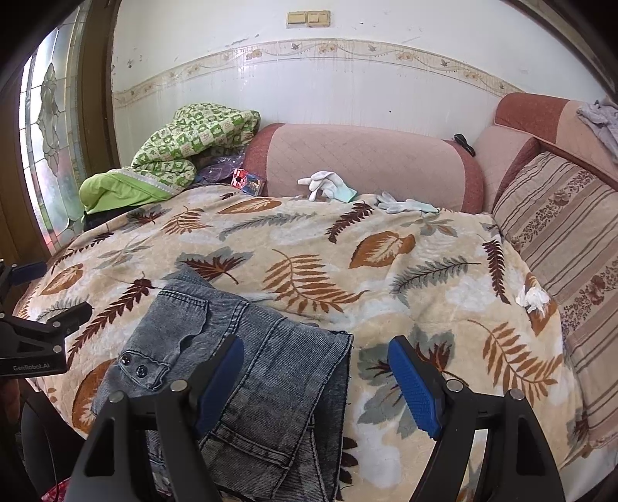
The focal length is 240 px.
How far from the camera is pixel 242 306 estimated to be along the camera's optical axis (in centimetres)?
23.0

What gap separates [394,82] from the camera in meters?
0.67

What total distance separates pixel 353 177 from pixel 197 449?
0.70 meters

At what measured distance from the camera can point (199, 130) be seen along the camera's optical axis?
0.61 m

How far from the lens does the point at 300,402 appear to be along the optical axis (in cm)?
18.7

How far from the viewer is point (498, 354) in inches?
9.47

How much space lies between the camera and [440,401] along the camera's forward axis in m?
0.06

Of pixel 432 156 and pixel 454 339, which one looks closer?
pixel 454 339

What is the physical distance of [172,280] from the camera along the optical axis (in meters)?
0.27

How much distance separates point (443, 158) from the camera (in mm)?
613

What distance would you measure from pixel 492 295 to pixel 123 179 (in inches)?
38.34

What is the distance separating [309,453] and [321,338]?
107 mm

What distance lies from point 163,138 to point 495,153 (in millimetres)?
1170

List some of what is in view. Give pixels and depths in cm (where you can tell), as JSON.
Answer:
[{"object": "pink bolster", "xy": [367, 162], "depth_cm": 63.1}, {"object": "pants", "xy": [247, 363]}, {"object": "striped cushion", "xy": [560, 239]}, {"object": "small white scrap", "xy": [533, 297]}, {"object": "green quilt", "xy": [182, 155], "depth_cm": 61.3}]

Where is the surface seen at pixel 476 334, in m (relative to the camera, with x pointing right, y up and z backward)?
(0.233, -0.089, -0.273)

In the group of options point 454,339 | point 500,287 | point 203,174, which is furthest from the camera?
point 203,174

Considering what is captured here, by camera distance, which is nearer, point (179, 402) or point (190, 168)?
point (179, 402)

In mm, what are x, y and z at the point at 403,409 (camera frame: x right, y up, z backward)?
(93, -140, -201)
